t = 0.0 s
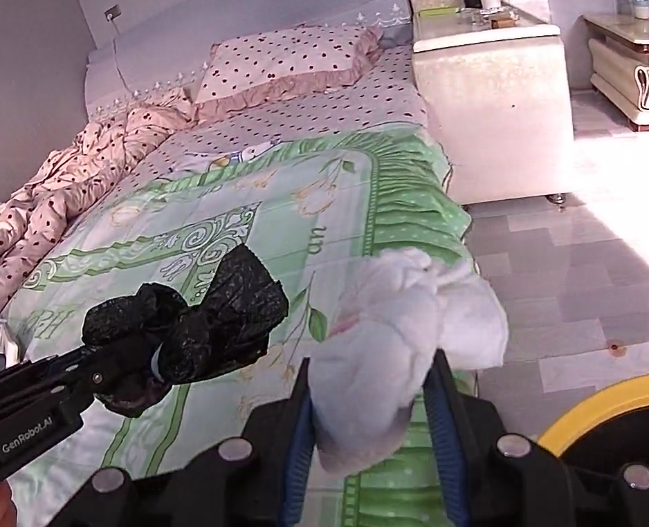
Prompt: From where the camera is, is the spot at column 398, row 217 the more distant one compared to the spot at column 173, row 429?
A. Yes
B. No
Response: A. Yes

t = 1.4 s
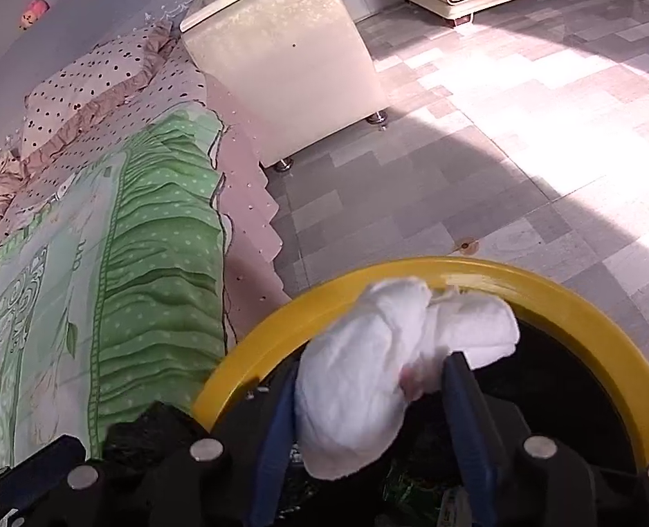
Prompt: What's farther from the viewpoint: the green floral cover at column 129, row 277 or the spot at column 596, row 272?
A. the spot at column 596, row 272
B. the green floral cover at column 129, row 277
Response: A. the spot at column 596, row 272

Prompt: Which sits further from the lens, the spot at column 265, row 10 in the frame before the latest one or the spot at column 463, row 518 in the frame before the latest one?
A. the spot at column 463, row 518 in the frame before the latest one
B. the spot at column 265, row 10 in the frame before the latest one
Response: B. the spot at column 265, row 10 in the frame before the latest one

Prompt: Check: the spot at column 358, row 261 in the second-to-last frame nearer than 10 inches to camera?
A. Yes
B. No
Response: B. No

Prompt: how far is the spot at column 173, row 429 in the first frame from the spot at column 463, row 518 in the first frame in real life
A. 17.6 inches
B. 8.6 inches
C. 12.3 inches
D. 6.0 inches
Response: A. 17.6 inches

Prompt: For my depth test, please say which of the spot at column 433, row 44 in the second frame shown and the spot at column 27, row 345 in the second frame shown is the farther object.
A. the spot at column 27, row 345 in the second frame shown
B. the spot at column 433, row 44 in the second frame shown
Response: B. the spot at column 433, row 44 in the second frame shown

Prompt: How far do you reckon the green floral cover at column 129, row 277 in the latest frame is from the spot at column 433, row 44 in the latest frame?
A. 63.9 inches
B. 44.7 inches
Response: A. 63.9 inches

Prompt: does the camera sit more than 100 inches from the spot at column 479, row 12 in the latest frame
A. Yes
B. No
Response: B. No

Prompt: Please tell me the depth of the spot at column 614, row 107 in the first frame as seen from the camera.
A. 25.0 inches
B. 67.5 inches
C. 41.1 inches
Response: B. 67.5 inches

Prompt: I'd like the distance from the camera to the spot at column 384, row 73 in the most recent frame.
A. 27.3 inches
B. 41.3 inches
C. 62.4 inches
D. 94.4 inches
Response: C. 62.4 inches

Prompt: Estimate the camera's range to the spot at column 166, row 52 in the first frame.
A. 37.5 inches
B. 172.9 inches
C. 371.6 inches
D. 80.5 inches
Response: D. 80.5 inches

